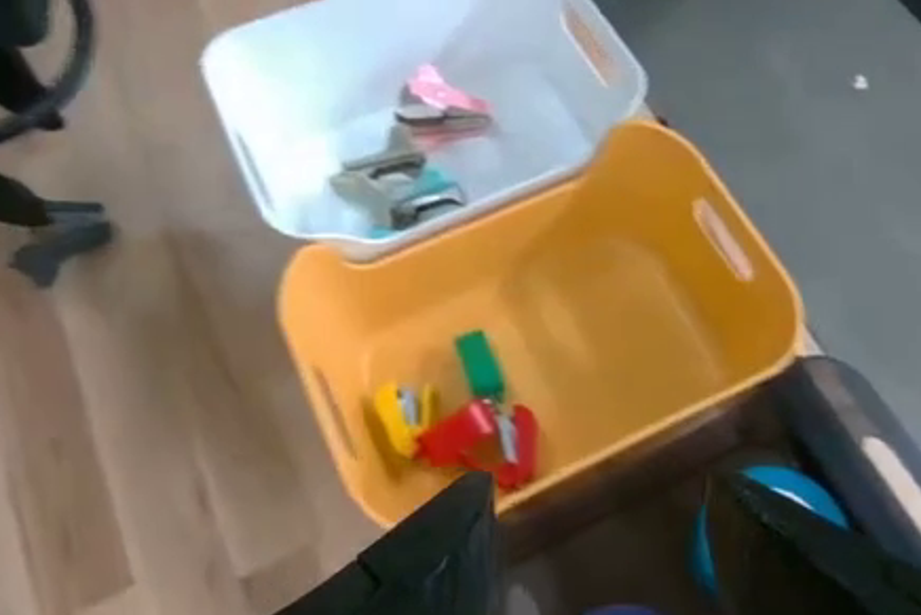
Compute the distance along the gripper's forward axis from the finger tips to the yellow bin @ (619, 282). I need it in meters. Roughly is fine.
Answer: 0.28 m.
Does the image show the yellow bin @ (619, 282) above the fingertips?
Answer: Yep.
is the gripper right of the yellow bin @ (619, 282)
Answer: Nope.
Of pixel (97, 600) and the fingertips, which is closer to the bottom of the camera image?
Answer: Pixel (97, 600).
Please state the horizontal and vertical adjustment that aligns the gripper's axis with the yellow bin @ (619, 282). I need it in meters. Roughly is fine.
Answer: 0.03 m right, 0.03 m down.
